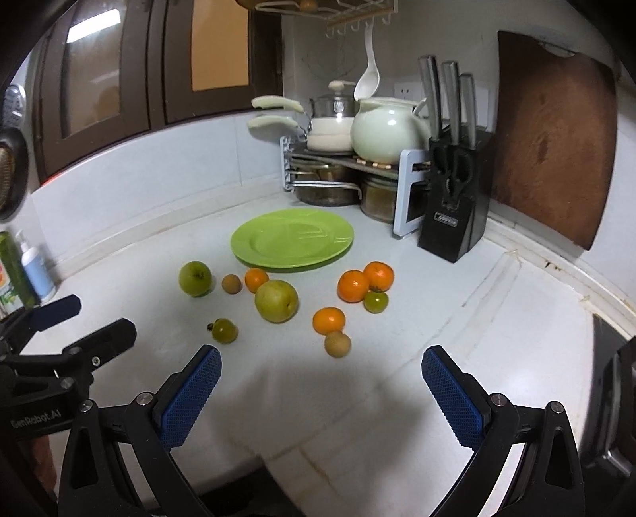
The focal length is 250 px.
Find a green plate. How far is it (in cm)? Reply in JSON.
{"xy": [294, 238], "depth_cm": 44.8}
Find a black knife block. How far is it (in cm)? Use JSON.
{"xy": [453, 225], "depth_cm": 35.7}
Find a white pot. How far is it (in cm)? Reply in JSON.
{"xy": [387, 126], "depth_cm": 35.8}
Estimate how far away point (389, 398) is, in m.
0.202
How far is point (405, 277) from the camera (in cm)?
35.3
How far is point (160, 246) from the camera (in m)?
0.456
